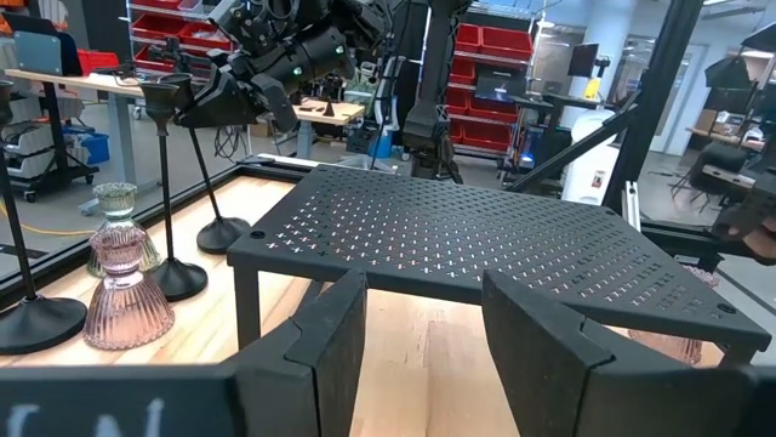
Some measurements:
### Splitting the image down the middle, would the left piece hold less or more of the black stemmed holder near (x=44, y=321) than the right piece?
more

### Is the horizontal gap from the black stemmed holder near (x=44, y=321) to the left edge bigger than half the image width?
no

